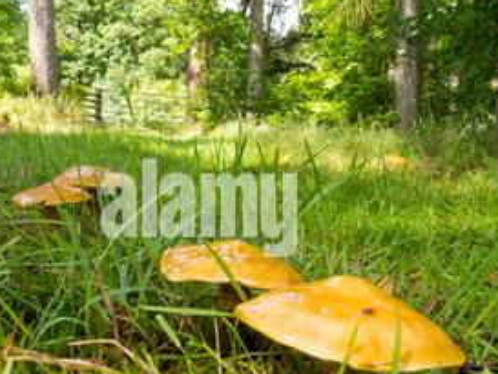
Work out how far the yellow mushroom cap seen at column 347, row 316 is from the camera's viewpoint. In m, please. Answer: 0.244 metres
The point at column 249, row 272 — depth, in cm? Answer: 27.2 centimetres
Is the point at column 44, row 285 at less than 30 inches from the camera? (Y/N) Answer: Y
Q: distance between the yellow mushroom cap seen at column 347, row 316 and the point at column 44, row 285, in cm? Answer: 14.3 centimetres
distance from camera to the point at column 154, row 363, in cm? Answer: 26.9 centimetres
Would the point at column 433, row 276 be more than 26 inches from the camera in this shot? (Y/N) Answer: N
